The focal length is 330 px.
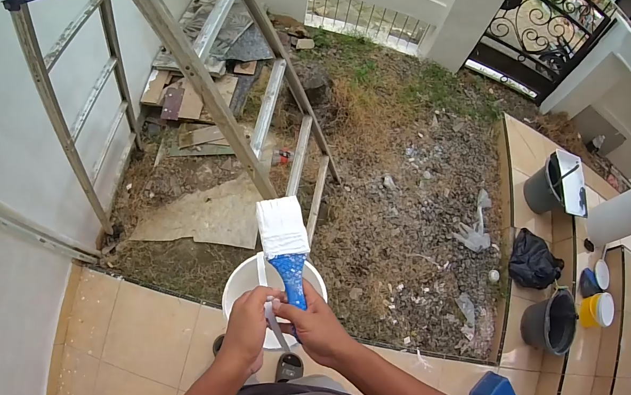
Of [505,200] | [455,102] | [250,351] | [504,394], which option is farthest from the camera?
[455,102]

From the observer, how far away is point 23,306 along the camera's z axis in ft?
2.66

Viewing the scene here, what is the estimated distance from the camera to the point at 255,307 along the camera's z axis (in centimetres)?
34.9

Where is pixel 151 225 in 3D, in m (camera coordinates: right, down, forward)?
(-0.807, 0.123, 1.485)

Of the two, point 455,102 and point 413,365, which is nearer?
point 413,365

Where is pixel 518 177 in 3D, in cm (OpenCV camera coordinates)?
(137.1, -18.4, 189.6)

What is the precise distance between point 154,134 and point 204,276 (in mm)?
896

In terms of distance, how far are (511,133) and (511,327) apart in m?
1.35

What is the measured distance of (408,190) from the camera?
1.78 metres

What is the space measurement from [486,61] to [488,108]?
0.36 meters

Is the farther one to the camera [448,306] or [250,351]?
[448,306]

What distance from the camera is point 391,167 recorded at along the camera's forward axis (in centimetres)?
183.0

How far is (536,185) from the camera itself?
1.76 meters

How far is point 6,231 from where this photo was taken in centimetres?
71.2

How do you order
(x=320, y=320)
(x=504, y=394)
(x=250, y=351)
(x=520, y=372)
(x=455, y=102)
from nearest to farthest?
(x=250, y=351), (x=320, y=320), (x=504, y=394), (x=520, y=372), (x=455, y=102)

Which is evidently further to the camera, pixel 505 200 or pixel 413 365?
pixel 505 200

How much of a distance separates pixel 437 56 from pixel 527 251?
146.2 centimetres

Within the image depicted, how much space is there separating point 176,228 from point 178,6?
1451 mm

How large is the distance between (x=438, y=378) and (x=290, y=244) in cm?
138.4

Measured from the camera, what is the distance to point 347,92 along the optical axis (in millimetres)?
1822

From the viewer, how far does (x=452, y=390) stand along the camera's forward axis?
53.91 inches

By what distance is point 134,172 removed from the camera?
1609mm

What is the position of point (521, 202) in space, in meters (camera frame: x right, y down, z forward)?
(1.370, -0.024, 1.858)
